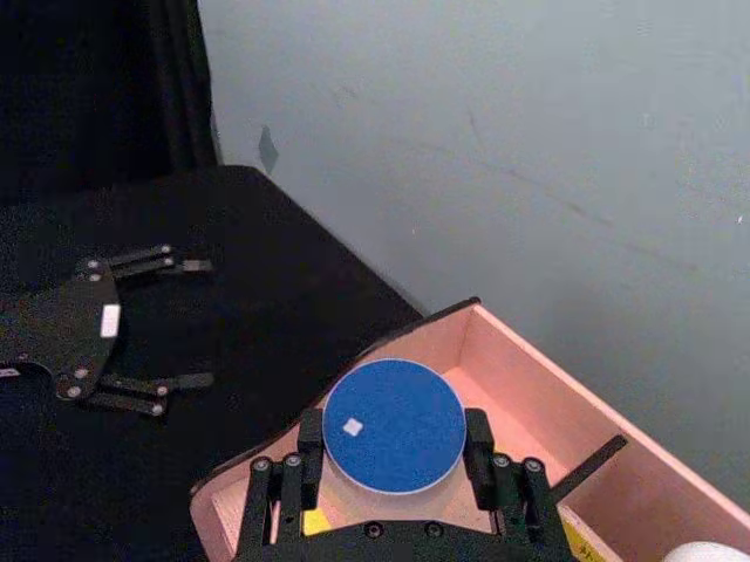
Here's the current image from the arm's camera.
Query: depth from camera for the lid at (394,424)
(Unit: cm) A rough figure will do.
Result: 15 centimetres
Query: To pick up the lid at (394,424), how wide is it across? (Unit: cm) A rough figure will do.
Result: 5 centimetres
